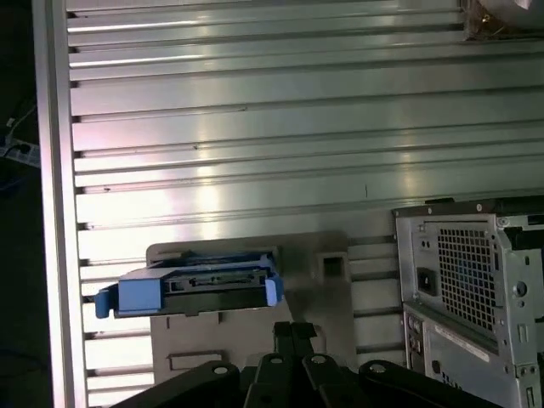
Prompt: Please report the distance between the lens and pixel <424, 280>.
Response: Approximately 0.335 m.

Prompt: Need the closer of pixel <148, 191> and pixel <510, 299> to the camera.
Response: It's pixel <510, 299>.

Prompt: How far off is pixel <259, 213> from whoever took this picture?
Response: Looks like 0.372 m.

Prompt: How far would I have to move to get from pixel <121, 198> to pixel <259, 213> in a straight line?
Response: 0.154 m or so.

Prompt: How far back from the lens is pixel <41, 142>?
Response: Somewhere near 0.368 m.

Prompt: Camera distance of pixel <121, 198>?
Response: Close to 0.370 m.

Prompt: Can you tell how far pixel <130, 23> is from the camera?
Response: Looks like 0.378 m.

